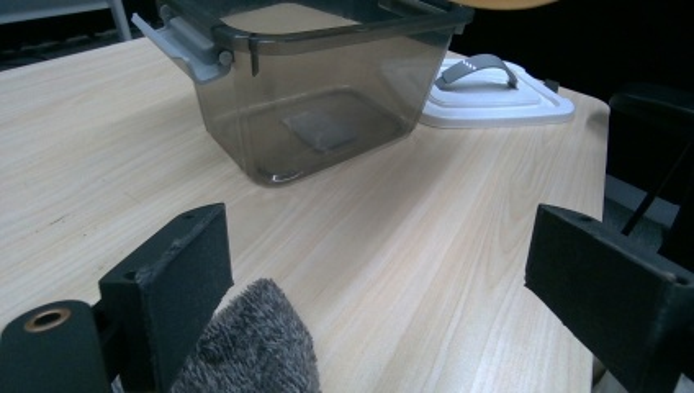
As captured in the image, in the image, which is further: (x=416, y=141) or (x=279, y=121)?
(x=416, y=141)

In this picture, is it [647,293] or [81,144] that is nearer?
[647,293]

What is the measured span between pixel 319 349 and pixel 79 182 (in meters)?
0.230

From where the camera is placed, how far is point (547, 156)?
0.387 meters

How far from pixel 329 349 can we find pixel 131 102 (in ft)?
1.083

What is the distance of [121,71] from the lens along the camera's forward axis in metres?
0.417

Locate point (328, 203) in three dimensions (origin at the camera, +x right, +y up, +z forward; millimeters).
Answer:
(-16, -6, 292)

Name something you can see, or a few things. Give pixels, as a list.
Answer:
- smoky grey clear tub [319,99]

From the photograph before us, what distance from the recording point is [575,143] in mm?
416

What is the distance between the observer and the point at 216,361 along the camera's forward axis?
16.5 cm

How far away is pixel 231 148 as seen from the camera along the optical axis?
0.983 feet

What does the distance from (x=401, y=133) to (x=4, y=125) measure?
36.7 cm

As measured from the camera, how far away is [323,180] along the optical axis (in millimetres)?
311

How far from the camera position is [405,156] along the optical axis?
35.5 cm

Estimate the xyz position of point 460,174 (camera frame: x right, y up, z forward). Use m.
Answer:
(0.110, 0.022, 0.345)

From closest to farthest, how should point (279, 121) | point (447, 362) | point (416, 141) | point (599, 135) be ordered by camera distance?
point (447, 362), point (279, 121), point (416, 141), point (599, 135)

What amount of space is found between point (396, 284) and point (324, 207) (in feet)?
0.283

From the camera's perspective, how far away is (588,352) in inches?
8.66
